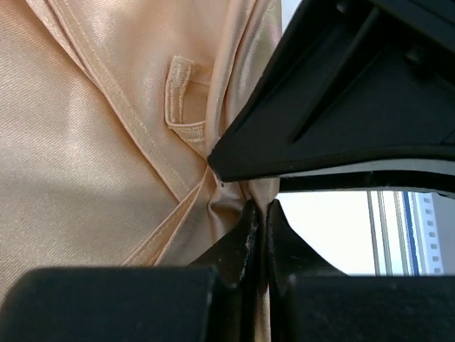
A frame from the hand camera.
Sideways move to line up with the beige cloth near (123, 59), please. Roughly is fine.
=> Roughly 0.05 meters left for the beige cloth near (123, 59).
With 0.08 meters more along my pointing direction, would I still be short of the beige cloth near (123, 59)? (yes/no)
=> No
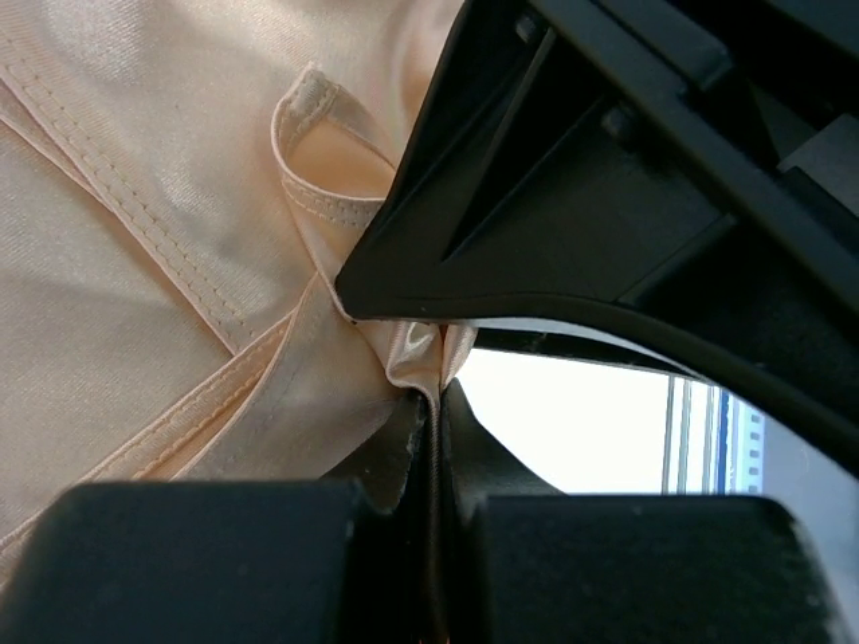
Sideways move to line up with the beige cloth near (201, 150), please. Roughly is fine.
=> Roughly 0.05 meters left for the beige cloth.
